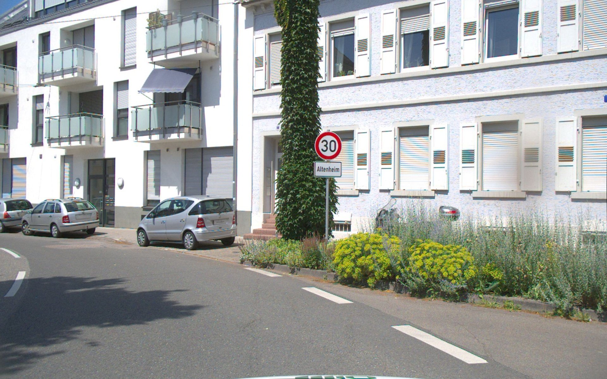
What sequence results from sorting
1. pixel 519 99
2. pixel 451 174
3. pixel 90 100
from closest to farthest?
pixel 519 99
pixel 451 174
pixel 90 100

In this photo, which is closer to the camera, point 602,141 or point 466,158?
point 602,141

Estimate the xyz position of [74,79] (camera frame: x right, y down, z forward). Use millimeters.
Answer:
(-10879, -4745, 23736)

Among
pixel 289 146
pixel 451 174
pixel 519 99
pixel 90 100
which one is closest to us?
pixel 289 146

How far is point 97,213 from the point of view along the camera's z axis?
2075 centimetres

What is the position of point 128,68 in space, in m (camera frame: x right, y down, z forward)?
(-8.13, -5.07, 23.02)

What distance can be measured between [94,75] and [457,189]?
18.0m

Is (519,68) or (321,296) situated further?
(519,68)

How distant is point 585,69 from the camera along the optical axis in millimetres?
13335

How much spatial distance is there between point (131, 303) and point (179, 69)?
15.6 metres

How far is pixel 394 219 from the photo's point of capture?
995cm

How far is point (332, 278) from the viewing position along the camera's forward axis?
977 cm

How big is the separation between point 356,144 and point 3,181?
22.8m

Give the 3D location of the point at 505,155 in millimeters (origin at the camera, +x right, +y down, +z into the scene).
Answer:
(5552, -832, 14354)

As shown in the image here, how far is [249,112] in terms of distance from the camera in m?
19.2

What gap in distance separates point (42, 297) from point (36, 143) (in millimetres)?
22751

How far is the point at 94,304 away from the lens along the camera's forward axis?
7.12 metres

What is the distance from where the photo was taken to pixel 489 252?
8.04m

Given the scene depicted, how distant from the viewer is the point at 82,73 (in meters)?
23.7

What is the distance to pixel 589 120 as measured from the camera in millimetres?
13429

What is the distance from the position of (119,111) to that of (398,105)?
14.0 m

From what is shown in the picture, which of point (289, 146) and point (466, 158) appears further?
point (466, 158)

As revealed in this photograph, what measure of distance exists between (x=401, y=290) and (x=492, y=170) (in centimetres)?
745
